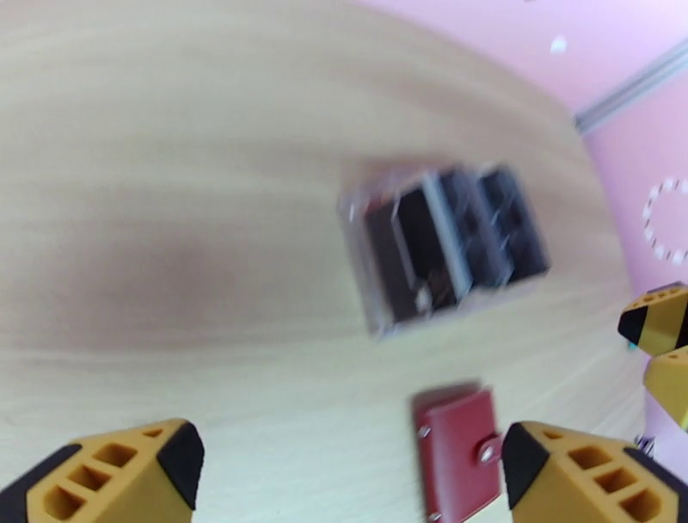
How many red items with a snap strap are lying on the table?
There is one red item with a snap strap on the table.
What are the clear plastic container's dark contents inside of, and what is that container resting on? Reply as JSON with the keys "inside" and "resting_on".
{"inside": "clear plastic container", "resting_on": "light wooden table"}
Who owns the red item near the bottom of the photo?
I can't tell from the photo who owns it.
Judge whether the spot at (269, 306) lies more than 11 cm away from the camera. (Y/N)
Y
The spot at (296, 371) vs the spot at (562, 405): is the first one farther from the camera? (Y/N)
N
What is the depth value of the spot at pixel (413, 250)? Answer in centimetres. Roughly is fine. Use a full sentence.
Along the camera's viewing axis, the spot at pixel (413, 250) is 24 cm out.
